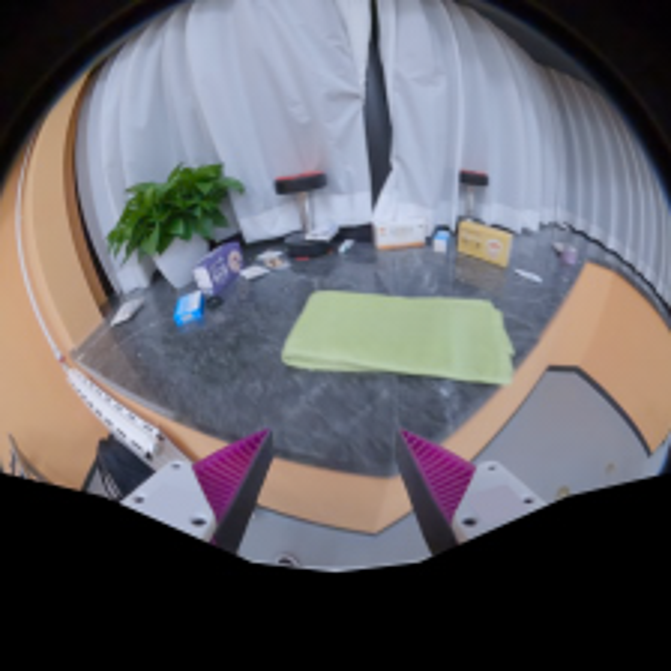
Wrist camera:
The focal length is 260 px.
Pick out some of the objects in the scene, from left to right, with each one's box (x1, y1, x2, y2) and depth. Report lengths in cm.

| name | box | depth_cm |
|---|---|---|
| green potted plant | [108, 165, 246, 288] | 58.0 |
| blue box | [174, 291, 204, 327] | 58.6 |
| purple box | [195, 243, 243, 297] | 68.0 |
| black red stool | [276, 171, 330, 258] | 66.2 |
| green folded towel | [282, 291, 515, 383] | 46.0 |
| white orange box | [374, 219, 425, 249] | 79.1 |
| blue box | [431, 231, 449, 252] | 74.0 |
| yellow box | [458, 219, 512, 267] | 67.7 |
| black red stool | [458, 171, 488, 222] | 74.8 |

